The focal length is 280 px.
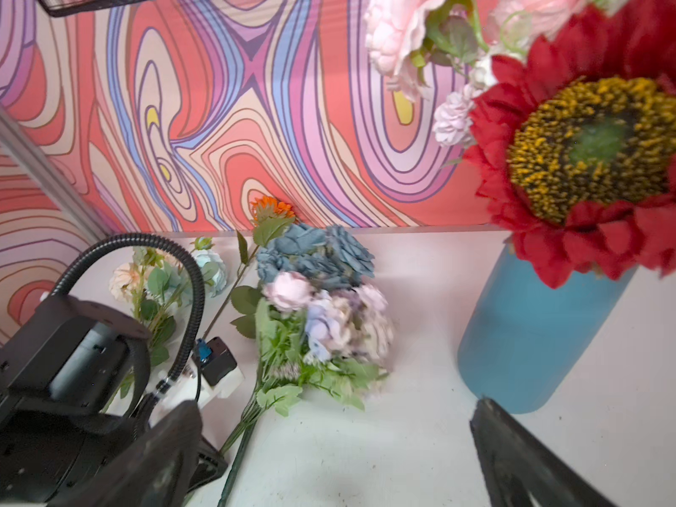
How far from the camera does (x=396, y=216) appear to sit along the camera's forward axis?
1.849 feet

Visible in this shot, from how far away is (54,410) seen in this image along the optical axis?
7.45 inches

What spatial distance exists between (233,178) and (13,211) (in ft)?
1.461

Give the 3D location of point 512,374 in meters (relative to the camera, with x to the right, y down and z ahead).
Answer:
(0.163, 0.106, 0.266)

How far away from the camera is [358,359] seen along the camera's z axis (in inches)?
11.74

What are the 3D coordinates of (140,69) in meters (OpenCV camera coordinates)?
(-0.323, -0.282, 0.460)

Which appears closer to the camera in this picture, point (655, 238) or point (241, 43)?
point (655, 238)

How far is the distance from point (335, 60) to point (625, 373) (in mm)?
519

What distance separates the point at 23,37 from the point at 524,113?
72.5 cm

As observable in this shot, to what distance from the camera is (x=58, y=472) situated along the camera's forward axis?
19.7 centimetres

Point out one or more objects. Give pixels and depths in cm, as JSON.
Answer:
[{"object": "lilac-white spray", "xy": [333, 325], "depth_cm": 26.0}]

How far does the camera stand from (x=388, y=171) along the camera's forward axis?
507 mm

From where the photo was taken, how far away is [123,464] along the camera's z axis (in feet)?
0.215

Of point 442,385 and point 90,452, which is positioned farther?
point 442,385

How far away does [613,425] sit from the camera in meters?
0.293

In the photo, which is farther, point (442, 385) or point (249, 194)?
point (249, 194)

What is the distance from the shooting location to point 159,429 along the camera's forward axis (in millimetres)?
77

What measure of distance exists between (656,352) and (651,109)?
0.393 m
